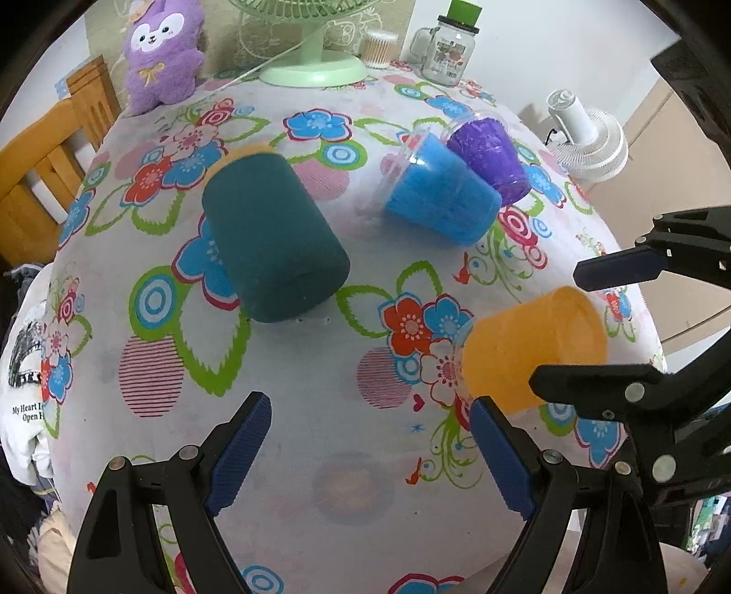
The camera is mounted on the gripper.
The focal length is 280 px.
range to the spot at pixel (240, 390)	0.15 meters
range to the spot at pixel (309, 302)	0.16 meters
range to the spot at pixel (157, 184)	0.20 meters
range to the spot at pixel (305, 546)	0.12 meters
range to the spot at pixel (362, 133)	0.26 meters
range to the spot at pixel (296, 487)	0.14 meters
